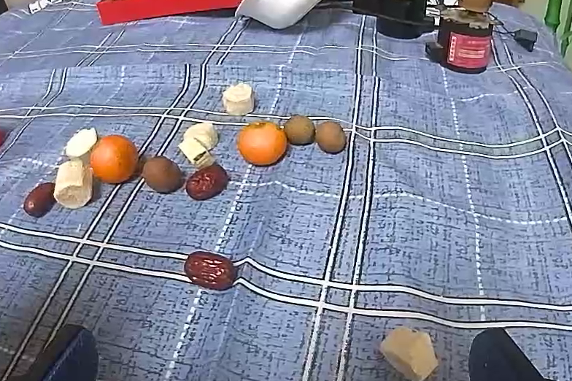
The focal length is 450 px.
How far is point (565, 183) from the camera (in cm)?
26.5
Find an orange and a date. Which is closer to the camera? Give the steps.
Orange: at (115, 157), depth: about 28.5 cm
Date: at (205, 268), depth: about 22.8 cm
Compare the depths: 22.8 < 28.5
Answer: date
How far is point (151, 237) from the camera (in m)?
0.263
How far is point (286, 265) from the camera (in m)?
0.245
